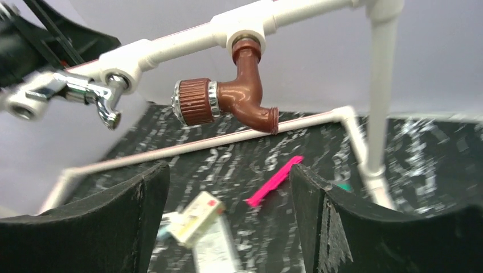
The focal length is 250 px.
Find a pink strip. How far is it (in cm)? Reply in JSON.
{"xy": [274, 182], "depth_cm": 54.3}
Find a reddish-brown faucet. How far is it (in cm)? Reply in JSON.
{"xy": [245, 105], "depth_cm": 18.3}
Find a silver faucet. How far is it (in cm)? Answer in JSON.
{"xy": [85, 91], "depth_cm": 25.0}
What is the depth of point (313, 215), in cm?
10.3
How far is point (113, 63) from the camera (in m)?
0.268
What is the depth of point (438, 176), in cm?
45.9
